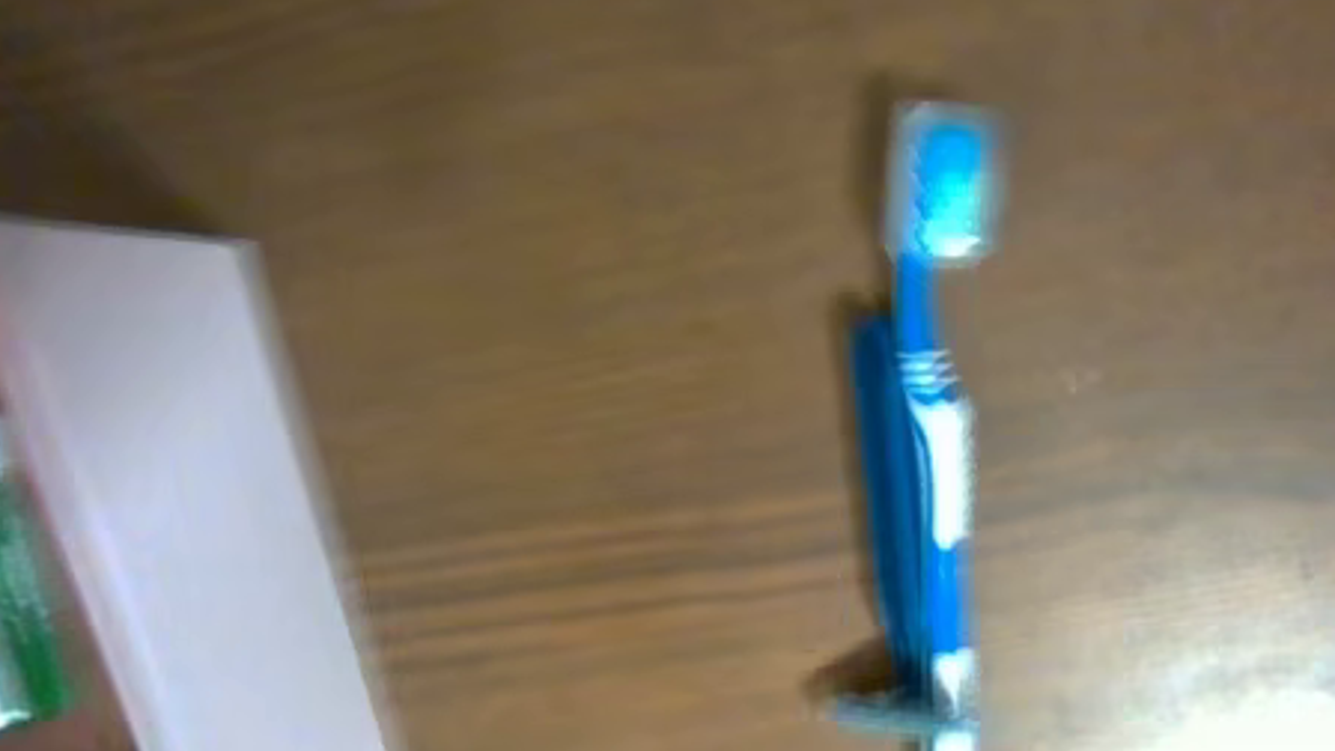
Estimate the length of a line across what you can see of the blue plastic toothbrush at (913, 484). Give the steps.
Real size ≈ 16.7 cm
Edges: (905, 733), (926, 102)
Size in pixels = √((926 - 905)² + (733 - 102)²) = 631 px
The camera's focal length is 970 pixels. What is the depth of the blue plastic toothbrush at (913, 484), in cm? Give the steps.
Distance from the camera = focal length · real size / size in pixels = 970 · 16.7 / 631 = 25.7 cm
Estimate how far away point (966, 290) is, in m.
0.255
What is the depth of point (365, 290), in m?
0.263
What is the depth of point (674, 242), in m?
0.256
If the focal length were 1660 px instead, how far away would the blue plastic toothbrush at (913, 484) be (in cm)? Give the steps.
Distance from the camera = focal length · real size / size in pixels = 1660 · 16.7 / 631 = 43.9 cm
